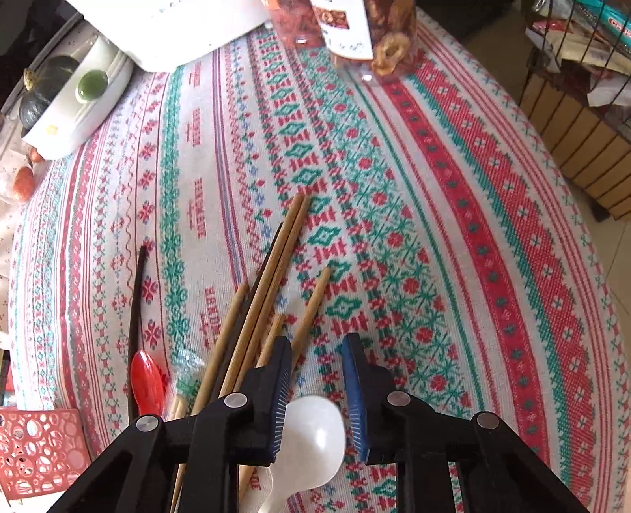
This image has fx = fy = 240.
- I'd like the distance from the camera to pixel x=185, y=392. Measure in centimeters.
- 14.0 cm
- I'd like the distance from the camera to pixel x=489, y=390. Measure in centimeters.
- 10.1 cm
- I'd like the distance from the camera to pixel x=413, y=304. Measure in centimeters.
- 12.1 cm
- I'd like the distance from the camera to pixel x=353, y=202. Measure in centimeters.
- 14.0 cm
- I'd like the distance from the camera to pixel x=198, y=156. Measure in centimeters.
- 17.6 cm
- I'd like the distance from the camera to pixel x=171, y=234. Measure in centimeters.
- 16.6 cm
